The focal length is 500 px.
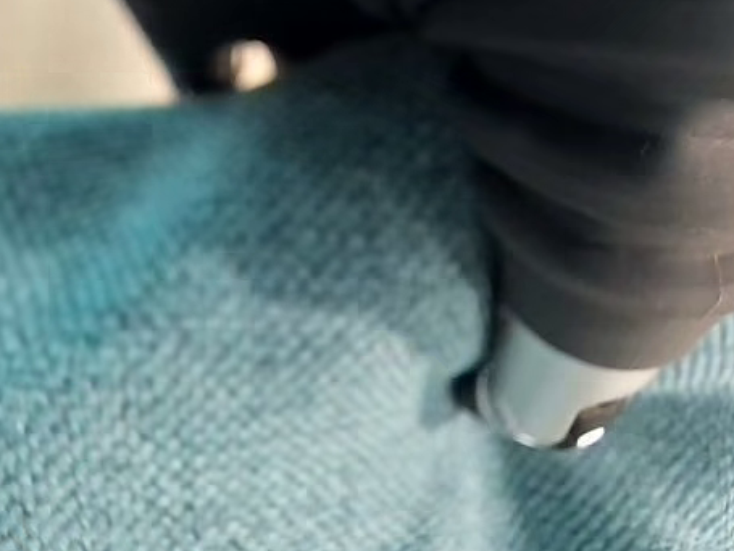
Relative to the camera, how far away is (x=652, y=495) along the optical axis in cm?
9.6

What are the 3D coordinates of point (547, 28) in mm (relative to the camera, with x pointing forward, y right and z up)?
(57, 20, 28)

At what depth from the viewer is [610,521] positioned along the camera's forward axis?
95 mm

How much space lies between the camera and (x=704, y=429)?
9.9cm

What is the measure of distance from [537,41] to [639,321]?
36 millimetres

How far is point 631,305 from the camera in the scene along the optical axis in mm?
62

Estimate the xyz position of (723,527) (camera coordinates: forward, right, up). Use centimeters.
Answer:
(9.4, 6.7, -4.7)

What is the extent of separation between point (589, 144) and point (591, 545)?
0.250 feet

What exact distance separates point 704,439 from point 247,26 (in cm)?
11.9

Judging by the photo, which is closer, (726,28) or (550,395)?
(726,28)

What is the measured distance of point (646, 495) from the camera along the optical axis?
0.096m

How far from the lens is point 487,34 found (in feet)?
0.205

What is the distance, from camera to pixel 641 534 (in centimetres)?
9.4

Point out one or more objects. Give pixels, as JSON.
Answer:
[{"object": "blue fabric", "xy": [166, 400]}]

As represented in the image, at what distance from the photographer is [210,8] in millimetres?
98
